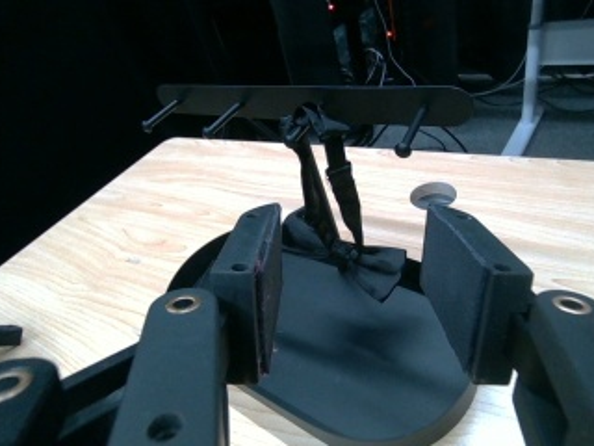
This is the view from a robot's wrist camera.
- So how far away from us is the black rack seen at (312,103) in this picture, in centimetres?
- 23.3 centimeters
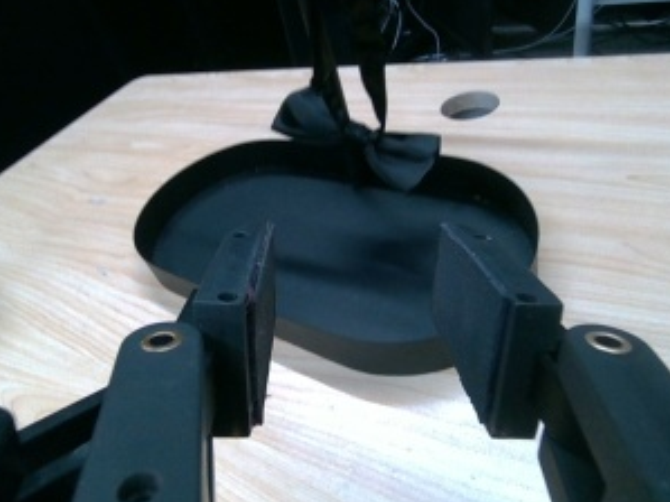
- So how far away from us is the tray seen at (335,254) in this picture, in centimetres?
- 32.7 centimeters
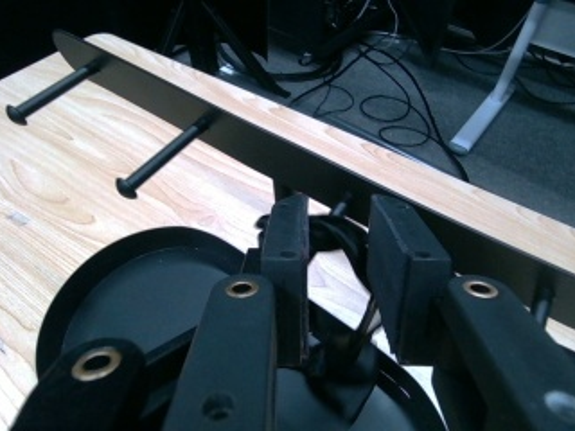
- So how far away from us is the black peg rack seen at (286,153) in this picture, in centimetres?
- 13.7 centimeters
